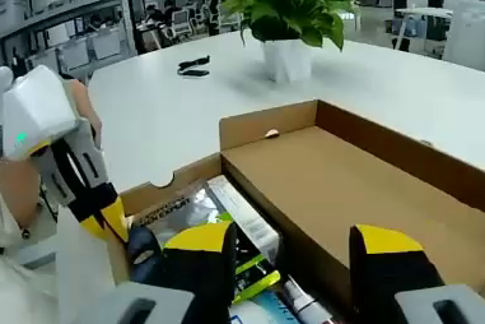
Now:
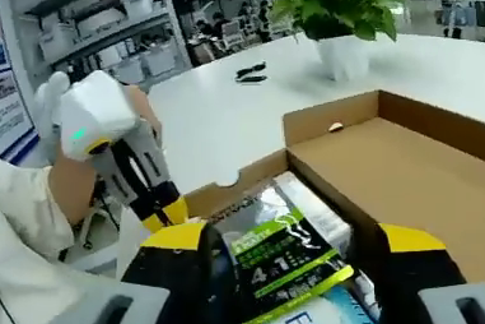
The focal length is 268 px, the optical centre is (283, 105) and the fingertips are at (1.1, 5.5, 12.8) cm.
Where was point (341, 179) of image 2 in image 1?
[271, 187]
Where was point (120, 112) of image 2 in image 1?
[61, 115]
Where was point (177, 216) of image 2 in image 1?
[114, 216]
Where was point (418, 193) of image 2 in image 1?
[346, 206]
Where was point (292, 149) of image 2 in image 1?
[226, 154]
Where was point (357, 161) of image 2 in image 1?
[289, 169]
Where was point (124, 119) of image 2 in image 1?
[64, 121]
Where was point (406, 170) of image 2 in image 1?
[337, 182]
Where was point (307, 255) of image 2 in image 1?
[237, 259]
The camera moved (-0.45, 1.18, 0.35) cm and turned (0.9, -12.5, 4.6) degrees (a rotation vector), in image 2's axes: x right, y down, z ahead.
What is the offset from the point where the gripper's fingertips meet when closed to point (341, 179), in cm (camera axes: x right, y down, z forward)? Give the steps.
In image 1: (271, 187)
Lens distortion: small
With the camera's turn undone = (271, 187) rotated by (-0.9, 12.5, -4.6) degrees = (337, 191)
Parallax in y = 191 - 179 = 12 px
Pixels from centre = 191 - 105 = 86 px
Depth = (focal length * move down - pixels from centre * move ahead) / parallax = (268 * 1.18 - 86 * 0.35) / 12 = (316.24 - 30.1) / 12 = 286.14 / 12 = 23.8 cm
Right of the camera ≈ 5.4 cm
Down from the camera ≈ 6.8 cm
Offset = (right, down, depth) - fingertips = (5.4, 6.8, 23.8) - (1.1, 5.5, 12.8) = (4.3, 1.3, 11.0) cm
Would the fingertips close on that exact spot? no
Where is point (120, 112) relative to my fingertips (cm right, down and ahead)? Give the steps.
In image 1: (61, 115)
Lens distortion: too large to triangulate
Estimated depth ≈ 19.9 cm
Right of the camera ≈ -14.0 cm
Down from the camera ≈ 0.6 cm
Offset = (right, down, depth) - fingertips = (-14.0, 0.6, 19.9) - (1.1, 5.5, 12.8) = (-15.1, -4.9, 7.1) cm
Would the fingertips close on that exact spot? no
